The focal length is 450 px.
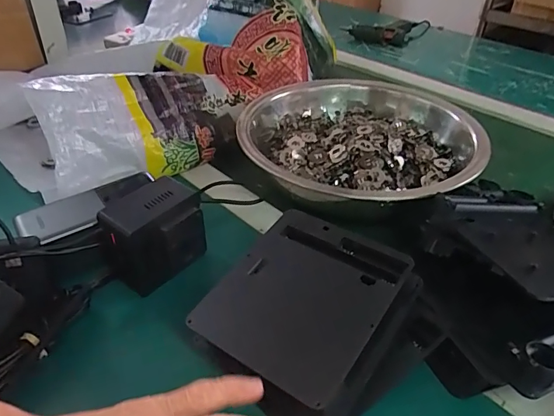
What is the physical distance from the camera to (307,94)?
590mm

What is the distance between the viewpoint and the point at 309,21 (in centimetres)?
70.2

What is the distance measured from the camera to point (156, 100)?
516mm

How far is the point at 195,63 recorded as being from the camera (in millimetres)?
688

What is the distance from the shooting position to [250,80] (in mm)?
630

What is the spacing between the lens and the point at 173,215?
1.171 ft

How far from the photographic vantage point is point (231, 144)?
55.2cm

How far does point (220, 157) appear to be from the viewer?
0.55m

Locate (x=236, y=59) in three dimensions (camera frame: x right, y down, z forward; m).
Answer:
(-0.058, -0.206, 0.626)

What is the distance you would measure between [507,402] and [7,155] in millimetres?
586

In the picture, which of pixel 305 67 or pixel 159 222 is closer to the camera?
pixel 159 222

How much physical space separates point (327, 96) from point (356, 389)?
0.40 m

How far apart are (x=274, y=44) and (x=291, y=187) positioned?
276mm

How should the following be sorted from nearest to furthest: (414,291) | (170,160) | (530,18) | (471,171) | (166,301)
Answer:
1. (414,291)
2. (166,301)
3. (471,171)
4. (170,160)
5. (530,18)

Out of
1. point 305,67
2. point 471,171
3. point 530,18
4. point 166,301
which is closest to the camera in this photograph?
point 166,301

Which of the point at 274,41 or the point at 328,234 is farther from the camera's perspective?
the point at 274,41

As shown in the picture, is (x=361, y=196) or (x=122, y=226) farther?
(x=361, y=196)

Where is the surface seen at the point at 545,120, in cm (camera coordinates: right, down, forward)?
(39.2, -12.8, 67.3)

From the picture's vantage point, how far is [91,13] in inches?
46.22

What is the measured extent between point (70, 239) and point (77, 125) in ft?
0.45

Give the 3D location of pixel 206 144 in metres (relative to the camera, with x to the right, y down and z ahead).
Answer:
(-0.086, -0.077, 0.538)

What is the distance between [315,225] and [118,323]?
17.9 cm

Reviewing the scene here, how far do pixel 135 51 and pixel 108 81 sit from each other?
0.725 feet
